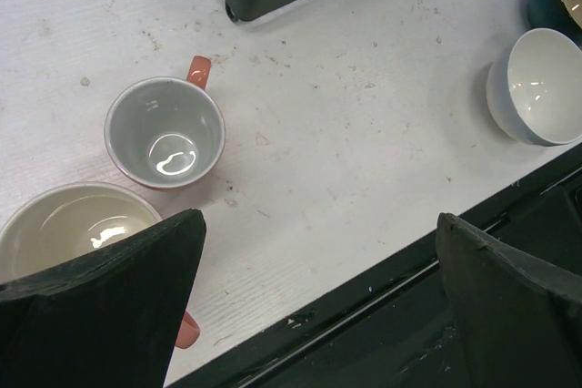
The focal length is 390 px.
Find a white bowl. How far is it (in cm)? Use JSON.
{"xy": [545, 86], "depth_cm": 42.4}
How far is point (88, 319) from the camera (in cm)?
8.0
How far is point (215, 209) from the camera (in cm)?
32.5
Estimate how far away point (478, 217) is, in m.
0.42
